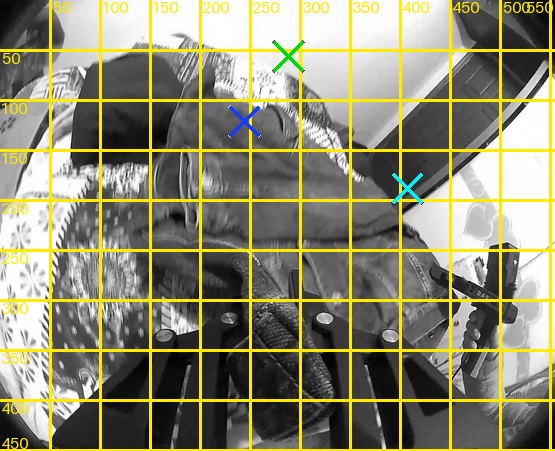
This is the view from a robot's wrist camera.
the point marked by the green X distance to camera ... 44.1 in.
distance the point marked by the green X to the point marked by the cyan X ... 60.7 in.
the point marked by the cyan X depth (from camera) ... 68.1 in.
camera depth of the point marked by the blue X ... 11.8 in.
